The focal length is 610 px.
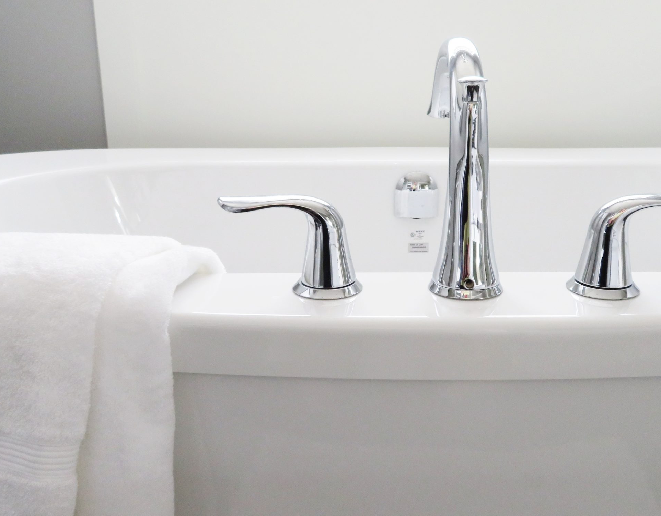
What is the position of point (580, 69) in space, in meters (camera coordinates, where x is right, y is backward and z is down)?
(0.51, -1.22, -0.39)

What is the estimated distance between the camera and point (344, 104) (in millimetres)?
1249

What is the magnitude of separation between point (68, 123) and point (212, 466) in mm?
1041

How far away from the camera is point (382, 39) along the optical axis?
3.96 feet

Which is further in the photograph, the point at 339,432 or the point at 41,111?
the point at 41,111

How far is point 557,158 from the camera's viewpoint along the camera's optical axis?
3.53 ft

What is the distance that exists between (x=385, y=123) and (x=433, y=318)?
0.88m

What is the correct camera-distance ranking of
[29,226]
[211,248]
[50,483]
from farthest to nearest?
1. [211,248]
2. [29,226]
3. [50,483]

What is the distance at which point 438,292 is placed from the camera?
497mm

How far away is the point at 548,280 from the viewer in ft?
1.71

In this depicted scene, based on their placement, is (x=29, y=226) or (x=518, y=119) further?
(x=518, y=119)

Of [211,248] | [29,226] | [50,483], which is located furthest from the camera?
[211,248]

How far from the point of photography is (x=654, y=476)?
461 millimetres

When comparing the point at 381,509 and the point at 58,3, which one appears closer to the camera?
the point at 381,509

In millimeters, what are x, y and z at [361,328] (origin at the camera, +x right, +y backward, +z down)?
(23, -443, 51)

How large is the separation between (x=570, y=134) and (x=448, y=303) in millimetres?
938

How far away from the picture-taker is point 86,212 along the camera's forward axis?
3.43 feet

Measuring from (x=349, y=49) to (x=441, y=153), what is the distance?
297mm

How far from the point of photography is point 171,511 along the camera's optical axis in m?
0.46

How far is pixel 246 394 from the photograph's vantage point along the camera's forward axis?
0.47m

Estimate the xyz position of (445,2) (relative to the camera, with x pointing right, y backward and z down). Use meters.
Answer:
(0.23, -1.18, -0.51)

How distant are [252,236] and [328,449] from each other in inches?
26.3

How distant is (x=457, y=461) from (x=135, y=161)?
83 centimetres
